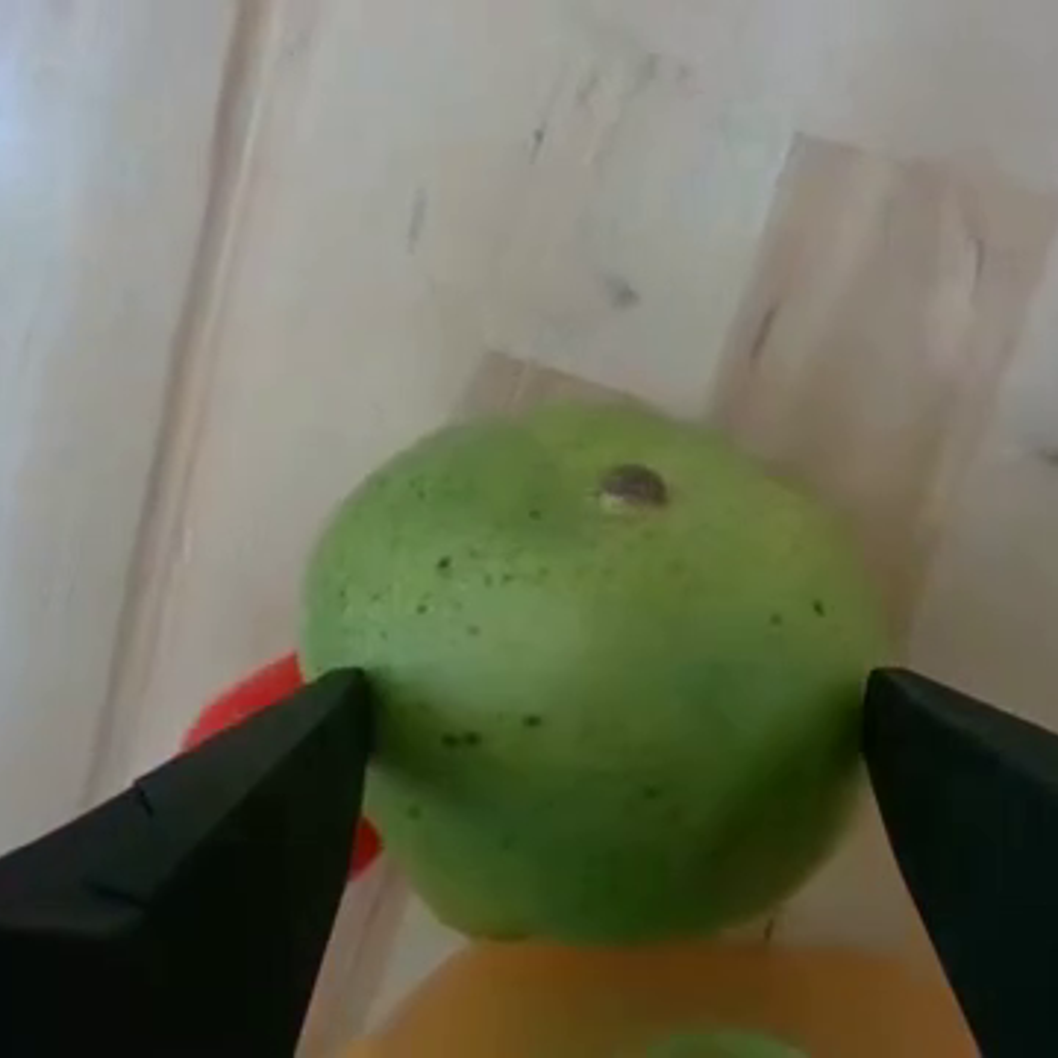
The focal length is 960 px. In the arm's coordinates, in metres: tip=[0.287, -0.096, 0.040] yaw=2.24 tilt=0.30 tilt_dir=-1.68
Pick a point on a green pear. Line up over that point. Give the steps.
Green pear: pixel (592, 706)
Going straight down, the gripper lands at: (625, 704)
Gap right in the image ≈ -0.002 m
Gap up in the image ≈ 0.004 m
Image right, in the arm's axes = (cos(yaw), sin(yaw)) = (cos(2.24), sin(2.24)) = (-0.620, 0.784)
Image up, in the arm's axes = (-sin(yaw), cos(yaw)) = (-0.784, -0.620)
Move = gap right × image right + gap up × image up = -0.002 × (-0.620, 0.784) + 0.004 × (-0.784, -0.620) = (-0.002, -0.004) m
Target = tip + move = (0.287, -0.096) + (-0.002, -0.004) = (0.285, -0.100) m
Length of the move = √((-0.002)² + (-0.004)²) = 0.004 m
Lined up before the move (within 0.02 m)? 0.004 < 0.02, so yes
